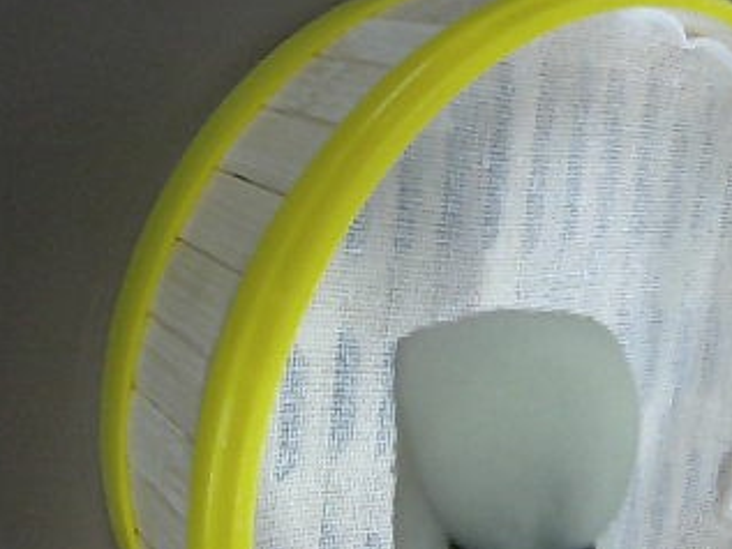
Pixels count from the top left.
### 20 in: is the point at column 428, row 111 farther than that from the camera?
No.

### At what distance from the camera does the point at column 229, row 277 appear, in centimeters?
21.6

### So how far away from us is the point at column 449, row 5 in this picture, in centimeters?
24.1

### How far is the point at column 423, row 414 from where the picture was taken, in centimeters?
16.3

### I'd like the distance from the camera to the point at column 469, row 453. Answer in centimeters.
15.6

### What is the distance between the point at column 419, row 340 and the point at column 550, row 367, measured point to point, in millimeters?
22

